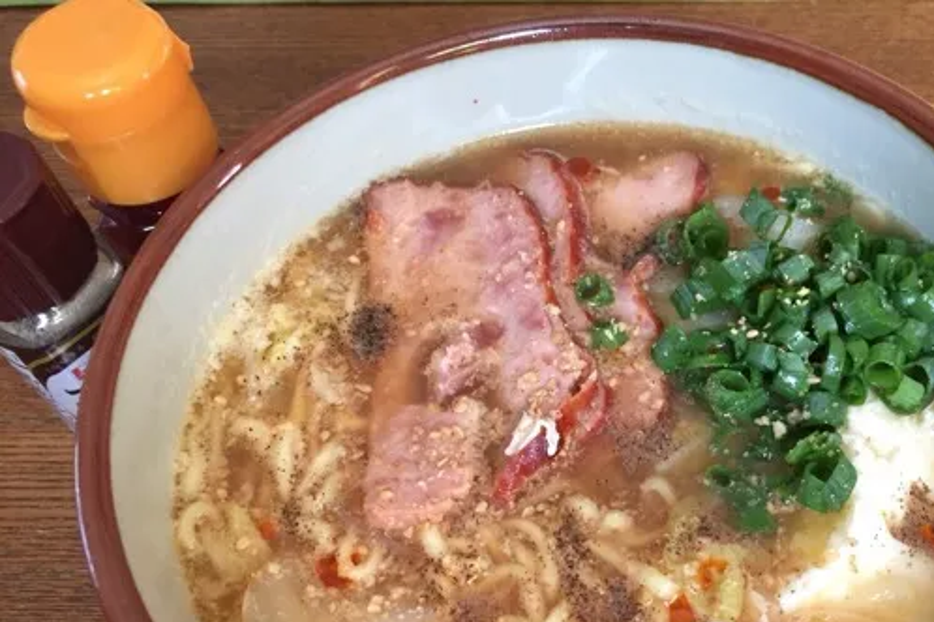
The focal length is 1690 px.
What distance is the bacon slice @ column 439, row 326 from the camera at? Answer in inches. Round it. Return JSON.
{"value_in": 12}

Would the bacon slice @ column 439, row 326 make it through a 2 inches-wide passage? Return JSON.
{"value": true}

Could you tell me how far apart the bacon slice @ column 439, row 326 and the bowl interior @ column 509, row 107 really are? Answer in inches. Round it. Return JSON.
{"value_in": 2}

The bowl interior — depth? Answer in inches. Round it. Return JSON.
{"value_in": 13}

